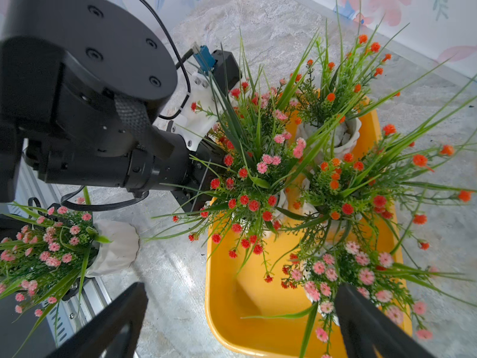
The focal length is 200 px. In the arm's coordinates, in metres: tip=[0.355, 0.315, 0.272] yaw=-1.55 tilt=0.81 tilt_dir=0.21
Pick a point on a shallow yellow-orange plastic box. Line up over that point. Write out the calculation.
Shallow yellow-orange plastic box: pixel (241, 296)
Where the gripper would land: (273, 264)
Error right in the image ~ -0.055 m
Error up in the image ~ -0.048 m
Image right, in the arm's axes = (cos(yaw), sin(yaw)) = (cos(-1.55), sin(-1.55)) = (0.021, -1.000)
Image up, in the arm's axes = (-sin(yaw), cos(yaw)) = (1.000, 0.021)
Move = error right * image right + error up * image up = -0.055 * (0.021, -1.000) + (-0.048) * (1.000, 0.021) = (-0.049, 0.054) m
New position = tip + move = (0.355, 0.315) + (-0.049, 0.054) = (0.306, 0.369) m
Distance to move = sqrt((-0.049)**2 + 0.054**2) = 0.073 m
Lined up before moving (within 0.02 m)? 0.073 >= 0.02, so no
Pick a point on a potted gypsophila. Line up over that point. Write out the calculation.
Potted gypsophila: pixel (60, 249)
Where the gripper would land: (273, 264)
Error right in the image ~ -0.291 m
Error up in the image ~ 0.018 m
Image right, in the arm's axes = (cos(yaw), sin(yaw)) = (cos(-1.55), sin(-1.55)) = (0.021, -1.000)
Image up, in the arm's axes = (-sin(yaw), cos(yaw)) = (1.000, 0.021)
Move = error right * image right + error up * image up = -0.291 * (0.021, -1.000) + 0.018 * (1.000, 0.021) = (0.012, 0.291) m
New position = tip + move = (0.355, 0.315) + (0.012, 0.291) = (0.367, 0.606) m
Distance to move = sqrt(0.012**2 + 0.291**2) = 0.291 m
Lined up before moving (within 0.02 m)? 0.291 >= 0.02, so no
